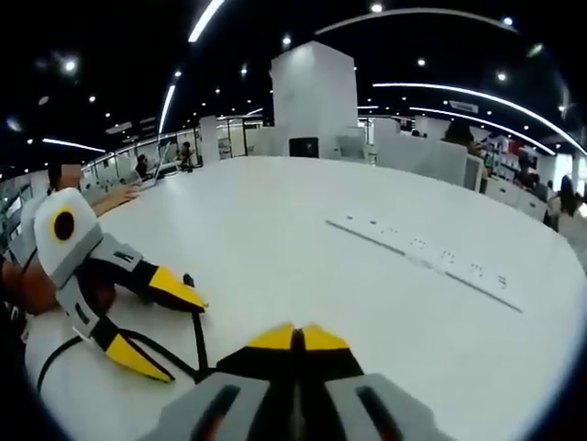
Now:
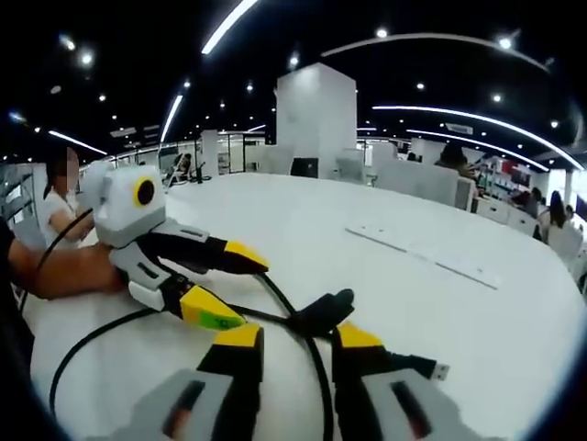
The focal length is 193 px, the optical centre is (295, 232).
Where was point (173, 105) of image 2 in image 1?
[167, 96]
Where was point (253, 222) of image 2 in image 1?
[219, 217]
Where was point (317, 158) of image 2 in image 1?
[317, 137]
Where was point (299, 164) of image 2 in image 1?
[298, 145]
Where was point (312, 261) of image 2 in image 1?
[264, 274]
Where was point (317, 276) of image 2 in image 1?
[263, 298]
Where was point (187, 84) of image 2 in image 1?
[178, 74]
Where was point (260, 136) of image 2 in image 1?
[260, 119]
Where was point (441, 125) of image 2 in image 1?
[445, 102]
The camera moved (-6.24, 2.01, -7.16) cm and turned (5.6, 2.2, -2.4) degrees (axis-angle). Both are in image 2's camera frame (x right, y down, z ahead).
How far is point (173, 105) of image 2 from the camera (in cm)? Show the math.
Same point in image 1: (167, 96)
Lens distortion: too large to triangulate
Depth ≈ 322.7 cm
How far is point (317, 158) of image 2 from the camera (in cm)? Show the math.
Same point in image 1: (317, 137)
Lens distortion: too large to triangulate
Depth ≈ 264.9 cm
